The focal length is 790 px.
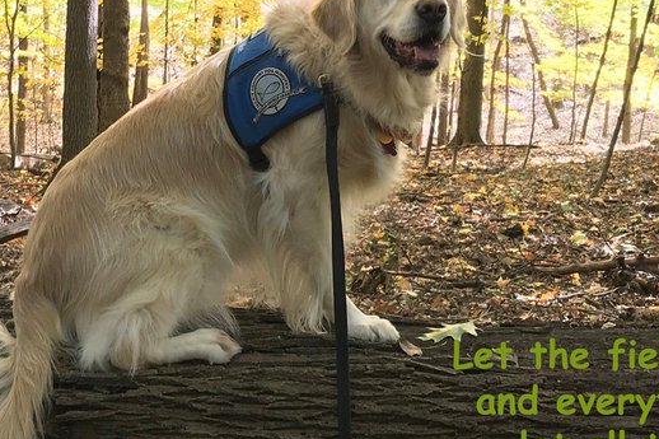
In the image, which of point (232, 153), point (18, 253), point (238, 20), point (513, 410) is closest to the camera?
point (513, 410)

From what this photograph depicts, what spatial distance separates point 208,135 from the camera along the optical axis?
9.30 feet

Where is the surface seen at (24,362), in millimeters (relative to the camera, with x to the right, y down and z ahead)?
(-909, 423, 2305)

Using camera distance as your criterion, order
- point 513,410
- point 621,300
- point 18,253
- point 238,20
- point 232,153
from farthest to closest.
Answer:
point 238,20
point 18,253
point 621,300
point 232,153
point 513,410

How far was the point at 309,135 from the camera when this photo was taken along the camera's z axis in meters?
2.85

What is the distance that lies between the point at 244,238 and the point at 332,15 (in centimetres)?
90

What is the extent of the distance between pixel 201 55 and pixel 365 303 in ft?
36.9

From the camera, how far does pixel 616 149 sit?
12.4 metres

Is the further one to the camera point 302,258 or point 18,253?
point 18,253

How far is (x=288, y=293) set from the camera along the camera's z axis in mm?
2957

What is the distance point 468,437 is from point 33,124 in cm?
2382

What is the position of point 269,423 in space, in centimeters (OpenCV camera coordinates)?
(-19, 59, 237)

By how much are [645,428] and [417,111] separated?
4.45 ft

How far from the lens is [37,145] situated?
76.5 feet

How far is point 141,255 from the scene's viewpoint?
8.51 feet

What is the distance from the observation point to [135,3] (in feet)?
66.8

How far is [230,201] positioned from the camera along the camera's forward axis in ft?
9.40

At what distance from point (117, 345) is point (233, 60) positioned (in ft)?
3.71

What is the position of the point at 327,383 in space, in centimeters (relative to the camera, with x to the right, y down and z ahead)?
(-2, 50, 249)

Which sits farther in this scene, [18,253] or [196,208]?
[18,253]

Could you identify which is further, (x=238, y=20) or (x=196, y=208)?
(x=238, y=20)

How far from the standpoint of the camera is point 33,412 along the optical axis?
225 centimetres

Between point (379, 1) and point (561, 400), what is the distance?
1.50 m
